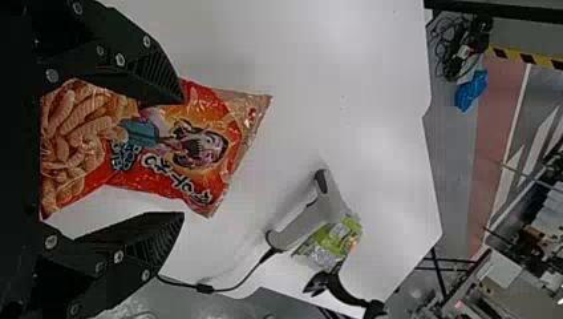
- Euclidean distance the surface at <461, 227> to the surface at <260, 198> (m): 5.72
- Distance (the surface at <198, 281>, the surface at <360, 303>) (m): 0.51
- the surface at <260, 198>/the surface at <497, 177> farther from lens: surface at <497, 177>
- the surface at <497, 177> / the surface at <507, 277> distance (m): 3.69
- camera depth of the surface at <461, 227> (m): 5.05
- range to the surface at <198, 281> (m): 0.49
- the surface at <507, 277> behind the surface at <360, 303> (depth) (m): 6.03
